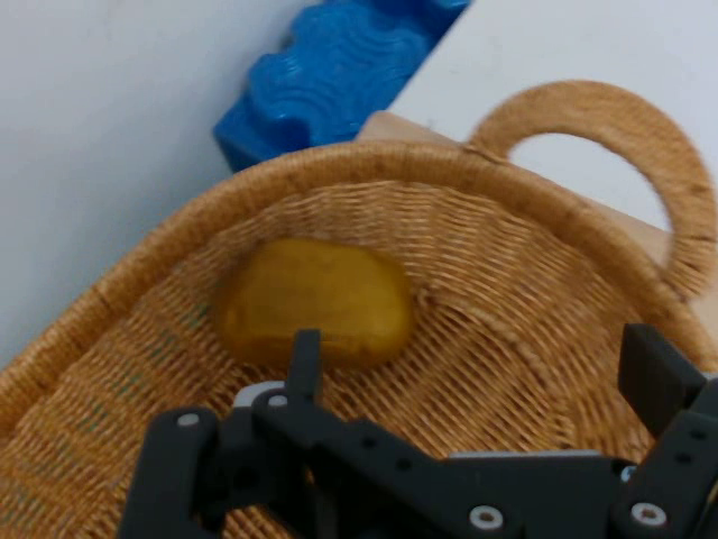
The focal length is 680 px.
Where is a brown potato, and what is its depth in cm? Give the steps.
Location: (344, 291)
Edges: (214, 301), (411, 304)
Span in the image = sqrt((411 - 214)^2 + (304 - 301)^2) = 197 px
True span ≈ 9.1 cm
Distance from the camera = focal length * true span / span in the image = 680 * 9.1 / 197 = 31.4 cm
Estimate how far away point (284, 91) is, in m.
0.502
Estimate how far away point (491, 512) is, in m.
0.094
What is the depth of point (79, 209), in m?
0.479
